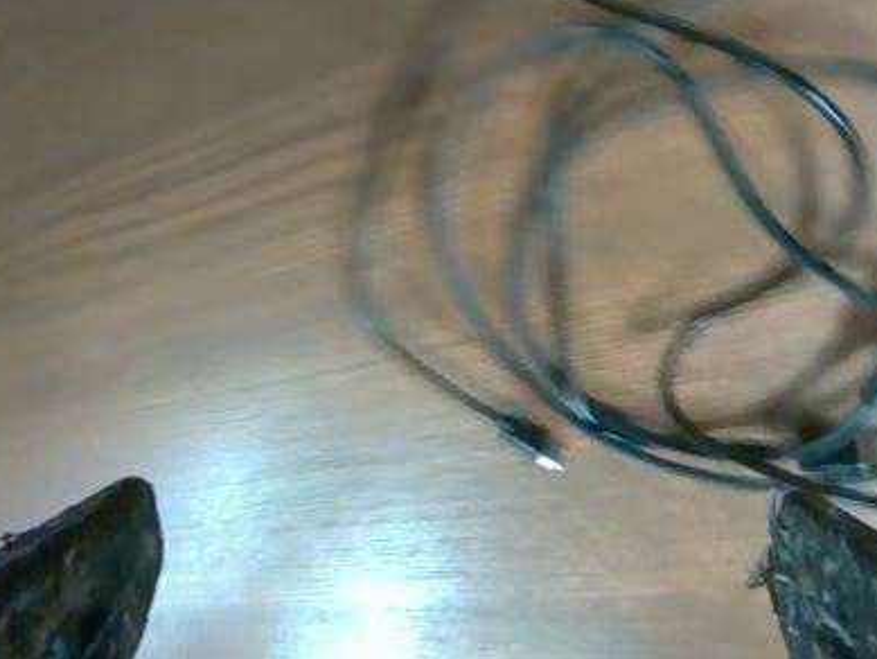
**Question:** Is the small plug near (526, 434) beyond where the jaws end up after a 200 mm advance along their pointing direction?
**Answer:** no

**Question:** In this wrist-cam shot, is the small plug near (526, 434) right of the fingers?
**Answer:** yes

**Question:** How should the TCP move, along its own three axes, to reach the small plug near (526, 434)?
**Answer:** 19 mm to the right, 96 mm down and 140 mm forward

